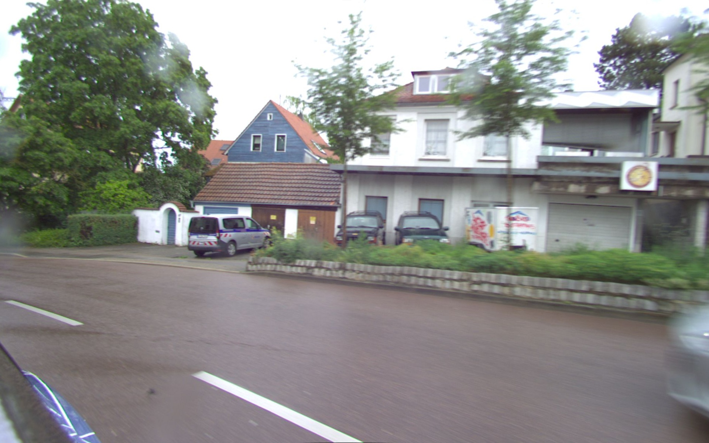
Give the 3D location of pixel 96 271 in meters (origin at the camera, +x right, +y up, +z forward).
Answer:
(-7.07, -1.41, 10.33)

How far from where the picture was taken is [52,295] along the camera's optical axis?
23.6 ft

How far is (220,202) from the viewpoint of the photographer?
801 inches

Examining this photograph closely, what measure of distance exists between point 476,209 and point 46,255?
17390mm

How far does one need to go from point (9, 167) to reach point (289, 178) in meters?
13.8

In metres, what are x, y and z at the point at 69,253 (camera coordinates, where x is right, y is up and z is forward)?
(-11.89, -1.37, 15.71)

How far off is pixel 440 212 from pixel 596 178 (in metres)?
6.13

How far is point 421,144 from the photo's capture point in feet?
56.6

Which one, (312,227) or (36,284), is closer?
(36,284)

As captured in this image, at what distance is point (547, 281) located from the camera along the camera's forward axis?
236 inches

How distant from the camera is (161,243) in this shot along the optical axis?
66.8 feet

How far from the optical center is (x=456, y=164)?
54.8 feet

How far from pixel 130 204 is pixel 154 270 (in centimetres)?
1281

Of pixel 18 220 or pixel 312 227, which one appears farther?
pixel 18 220

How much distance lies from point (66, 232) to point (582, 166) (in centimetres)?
2410

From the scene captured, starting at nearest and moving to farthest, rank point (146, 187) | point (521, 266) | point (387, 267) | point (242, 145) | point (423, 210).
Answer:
point (521, 266)
point (387, 267)
point (423, 210)
point (146, 187)
point (242, 145)

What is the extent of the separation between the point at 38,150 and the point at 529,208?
888 inches

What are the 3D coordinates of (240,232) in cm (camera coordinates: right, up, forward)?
(-472, -50, 1598)

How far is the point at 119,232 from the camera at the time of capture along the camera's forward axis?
19.7m

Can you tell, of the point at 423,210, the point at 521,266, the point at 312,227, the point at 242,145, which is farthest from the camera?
the point at 242,145

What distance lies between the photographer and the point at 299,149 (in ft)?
107

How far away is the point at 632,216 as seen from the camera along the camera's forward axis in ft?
48.1
